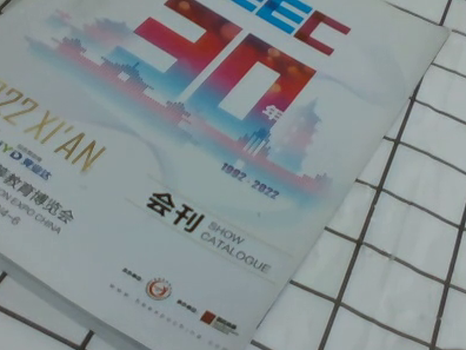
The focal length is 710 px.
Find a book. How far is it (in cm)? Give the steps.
Position in the image: (144, 138)
Edges: (11, 8), (327, 219)
Span in pixels = √((327 - 11)² + (219 - 8)²) = 380 px
True span ≈ 21.6 cm
Depth = focal length · true span / span in pixels = 710 · 21.6 / 380 = 40.4 cm
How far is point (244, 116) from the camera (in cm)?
40.2
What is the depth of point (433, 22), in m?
0.497
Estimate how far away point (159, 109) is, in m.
0.393
